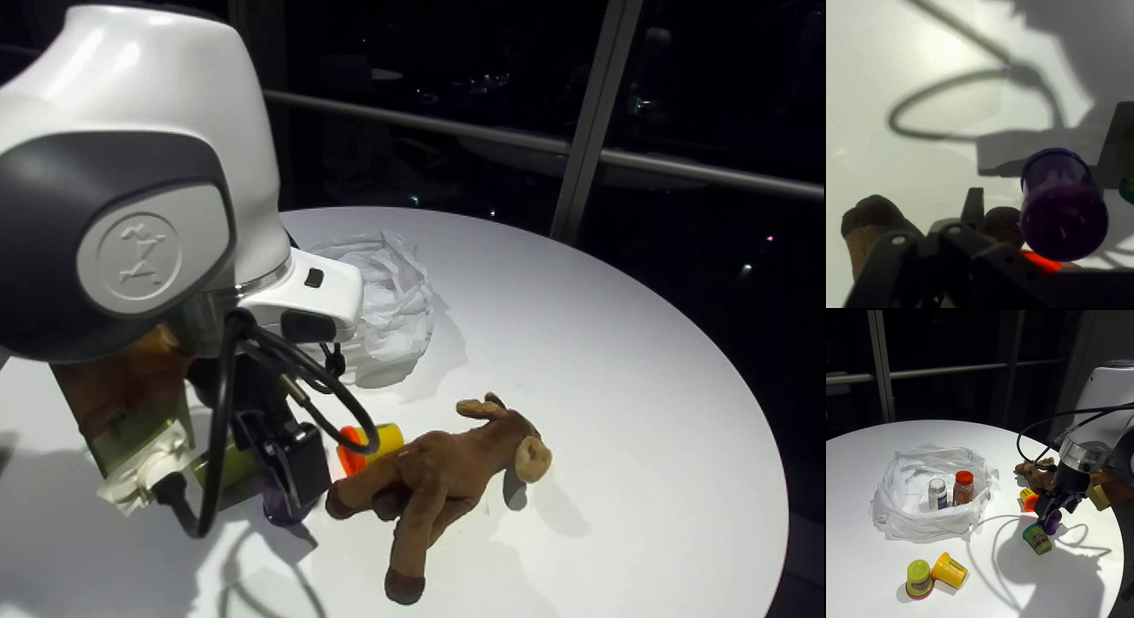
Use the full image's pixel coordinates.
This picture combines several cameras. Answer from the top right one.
The real width of the upright purple container at (x=1064, y=226) is roughly 1.7 inches.
